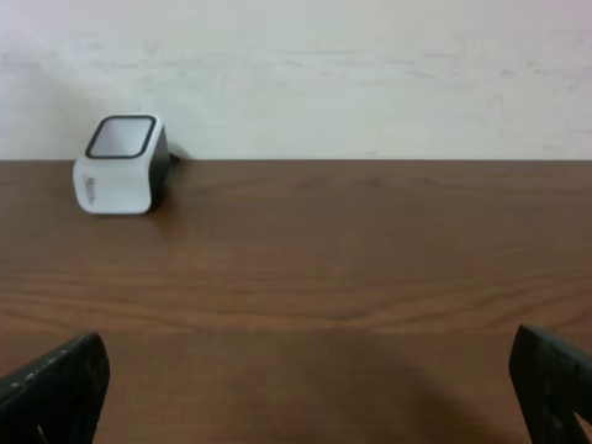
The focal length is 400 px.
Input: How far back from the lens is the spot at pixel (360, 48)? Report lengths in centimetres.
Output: About 51.8 cm.
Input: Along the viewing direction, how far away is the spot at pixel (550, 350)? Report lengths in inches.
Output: About 3.1 in.
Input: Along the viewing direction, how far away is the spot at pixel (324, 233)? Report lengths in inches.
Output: About 16.9 in.
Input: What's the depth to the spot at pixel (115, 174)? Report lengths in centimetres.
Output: About 44.1 cm.
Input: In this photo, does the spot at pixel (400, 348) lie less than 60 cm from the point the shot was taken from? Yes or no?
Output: Yes.
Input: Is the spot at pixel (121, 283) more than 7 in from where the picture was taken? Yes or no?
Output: Yes.
